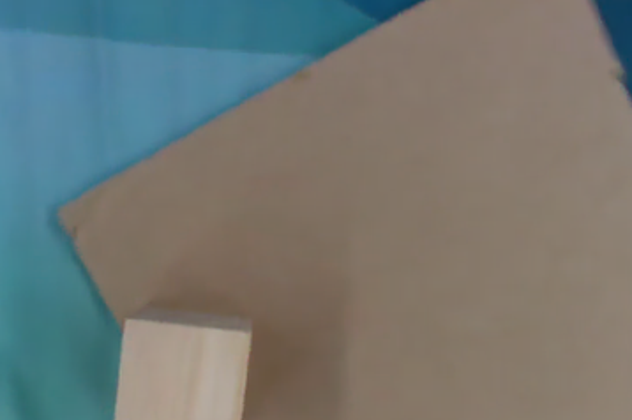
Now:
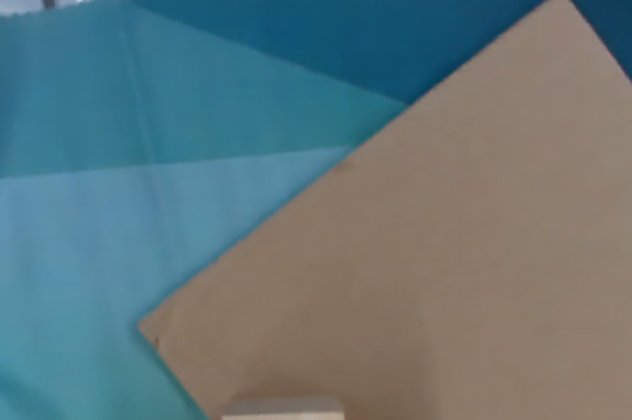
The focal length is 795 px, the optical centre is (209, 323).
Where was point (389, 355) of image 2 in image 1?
[312, 284]
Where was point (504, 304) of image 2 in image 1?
[436, 251]
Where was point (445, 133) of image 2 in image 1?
[411, 61]
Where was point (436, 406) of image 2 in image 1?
[350, 344]
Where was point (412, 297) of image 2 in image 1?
[345, 228]
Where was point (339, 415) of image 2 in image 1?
[246, 336]
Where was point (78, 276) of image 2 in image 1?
[1, 147]
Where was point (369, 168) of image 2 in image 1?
[326, 85]
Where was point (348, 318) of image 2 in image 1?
[277, 240]
